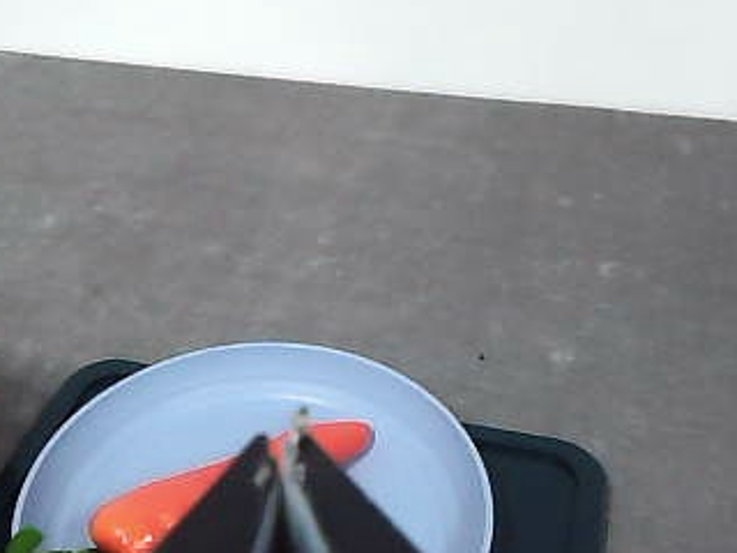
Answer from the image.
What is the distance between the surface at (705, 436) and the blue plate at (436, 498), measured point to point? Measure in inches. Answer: Approximately 5.6 inches.
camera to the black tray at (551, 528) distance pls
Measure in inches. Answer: Approximately 18.2 inches.
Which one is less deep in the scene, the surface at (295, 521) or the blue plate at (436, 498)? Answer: The surface at (295, 521).
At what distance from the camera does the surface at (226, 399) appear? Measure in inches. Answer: Approximately 19.7 inches.
